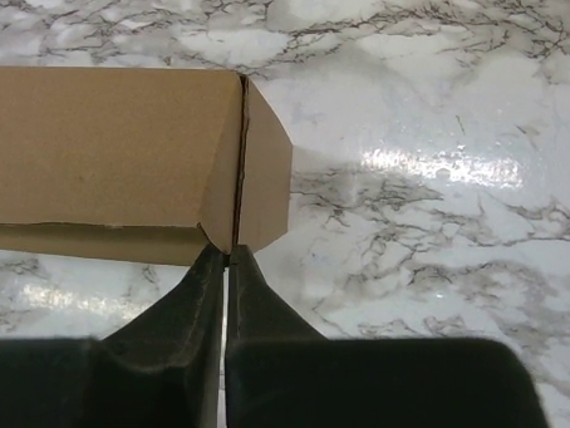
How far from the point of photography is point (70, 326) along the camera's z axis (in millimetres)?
349

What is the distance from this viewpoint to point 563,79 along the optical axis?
12.52 inches

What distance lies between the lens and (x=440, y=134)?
32.5 centimetres

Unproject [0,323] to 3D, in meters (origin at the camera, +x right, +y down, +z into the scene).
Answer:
(-0.212, 0.082, 0.354)

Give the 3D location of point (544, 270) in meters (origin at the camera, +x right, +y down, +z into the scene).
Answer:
(0.162, 0.035, 0.321)

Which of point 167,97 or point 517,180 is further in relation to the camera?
point 517,180

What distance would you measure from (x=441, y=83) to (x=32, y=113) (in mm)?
258

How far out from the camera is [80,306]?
0.348 meters

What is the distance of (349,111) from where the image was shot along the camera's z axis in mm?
329

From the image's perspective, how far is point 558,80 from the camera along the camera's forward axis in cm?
31.8

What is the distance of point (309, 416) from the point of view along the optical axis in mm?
32

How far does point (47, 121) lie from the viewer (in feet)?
0.486

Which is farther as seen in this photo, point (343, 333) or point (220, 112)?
point (343, 333)

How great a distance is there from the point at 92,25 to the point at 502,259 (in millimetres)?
325

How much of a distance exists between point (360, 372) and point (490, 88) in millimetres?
328

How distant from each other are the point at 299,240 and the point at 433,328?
103 mm

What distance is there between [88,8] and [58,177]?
0.262 metres

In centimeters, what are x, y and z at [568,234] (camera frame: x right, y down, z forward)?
(17.6, 1.2, 31.9)

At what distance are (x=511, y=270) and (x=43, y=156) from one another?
286 millimetres

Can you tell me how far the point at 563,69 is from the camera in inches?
12.52

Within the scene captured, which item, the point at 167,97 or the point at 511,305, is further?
the point at 511,305
